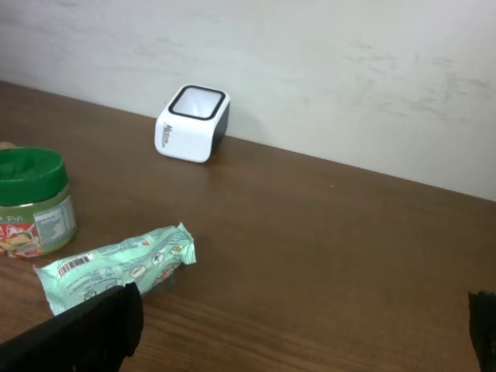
How far does the hand need to go straight ahead to be even with the jar (cm)? 17.4 centimeters ahead.
Work out how far the gripper fingertips are from the packet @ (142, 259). (in cm) About 23.7 centimeters.
How far must I translate sideways so my jaws align with the jar (cm)? From here, 23.0 centimeters left.
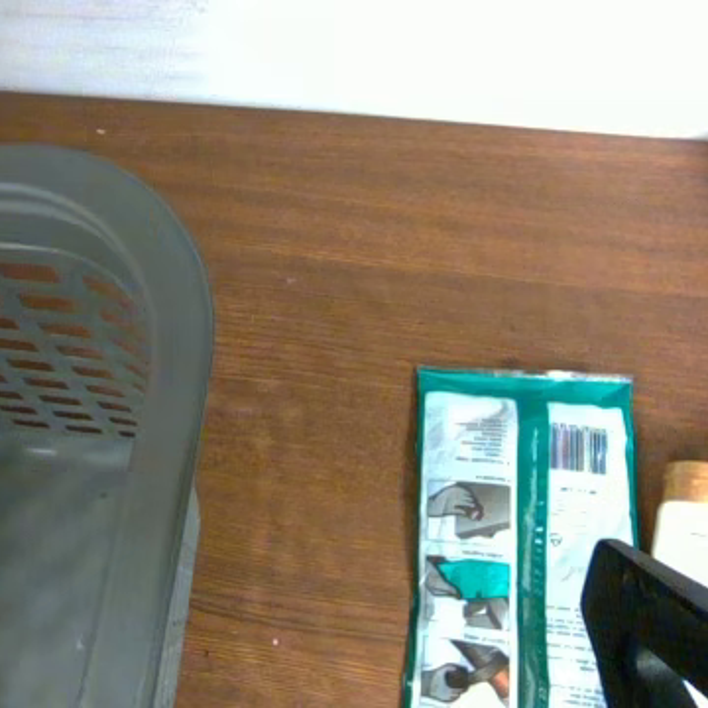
How far does the hand need to go straight ahead to be even with the packet (cm)? 28.7 centimeters ahead.
Work out how far the gripper fingertips are from the barcode @ (579, 443). (in cm) About 38.0 centimeters.
How far must I translate sideways so my jaws align with the packet (cm)? From here, 16.9 centimeters right.
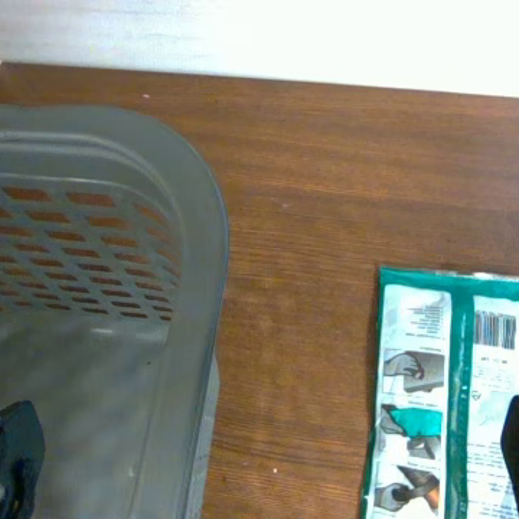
How far does the hand need to go straight ahead to be even with the grey plastic basket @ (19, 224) (cm)? 17.7 centimeters ahead.
How far must I translate sideways so my jaws align with the grey plastic basket (cm)? From here, 14.6 centimeters left.
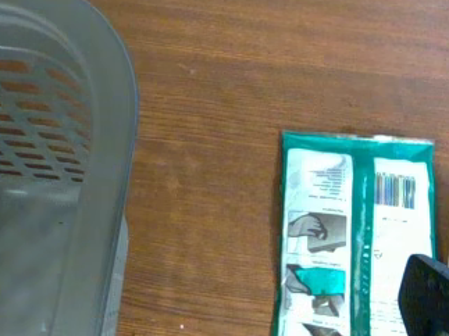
How far does the hand need to go straight ahead to be even with the packet (cm)? 28.8 centimeters ahead.
How far must I translate sideways so my jaws align with the packet (cm)? From here, 16.5 centimeters right.
